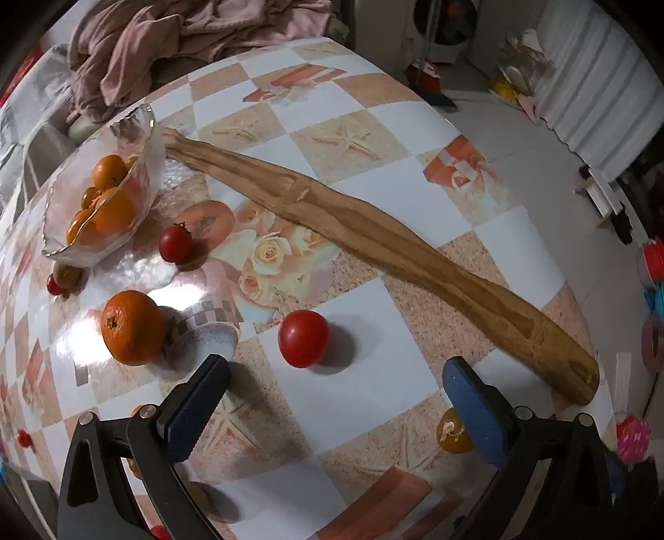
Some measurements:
Input: Between point (513, 197) and point (361, 176), how far is it in m?
Output: About 0.111 m, straight-line.
Input: Between point (329, 104) and point (256, 480), how far is it in m?
Output: About 0.256 m, straight-line.
Input: Between point (225, 92) and point (502, 156), how far is it in m?
Output: About 1.230 m, straight-line.
Input: Which is further into the scene, point (256, 480) or point (225, 92)?
Output: Point (225, 92) is the more distant one.
Input: Depth check: is point (513, 197) in front of point (502, 156) from the camera's point of view?
Output: yes
